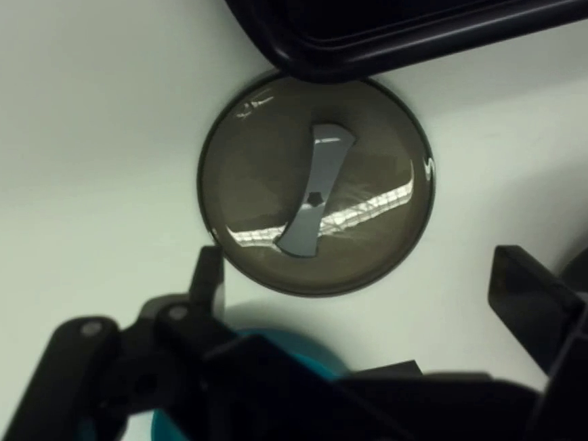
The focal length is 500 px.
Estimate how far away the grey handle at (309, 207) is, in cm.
24.6
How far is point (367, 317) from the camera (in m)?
0.261
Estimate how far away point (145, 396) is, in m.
0.116
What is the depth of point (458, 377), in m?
0.097
